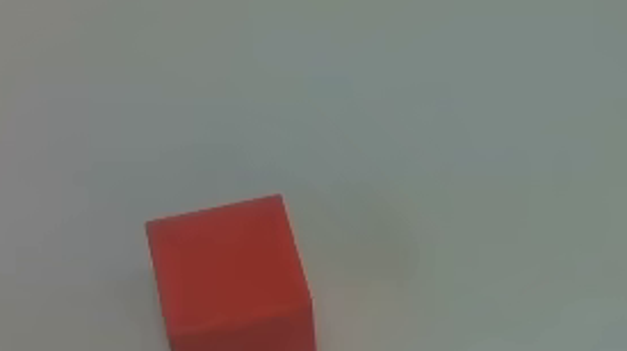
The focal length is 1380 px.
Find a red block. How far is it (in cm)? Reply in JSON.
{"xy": [229, 265], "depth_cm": 38.6}
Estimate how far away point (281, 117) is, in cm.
47.1
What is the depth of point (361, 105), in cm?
47.6
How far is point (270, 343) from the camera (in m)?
0.39
